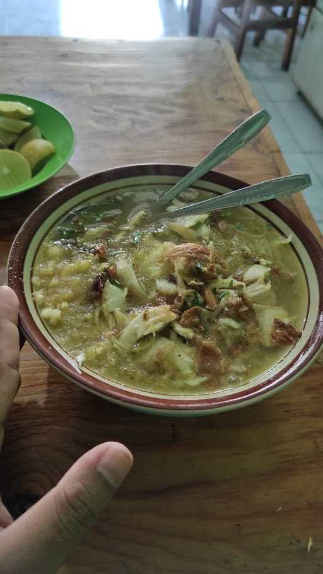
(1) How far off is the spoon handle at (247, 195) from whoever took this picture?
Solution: The depth is 18.0in.
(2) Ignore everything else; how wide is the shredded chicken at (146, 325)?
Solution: 0.5in or so.
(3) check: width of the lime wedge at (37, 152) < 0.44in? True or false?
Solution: False.
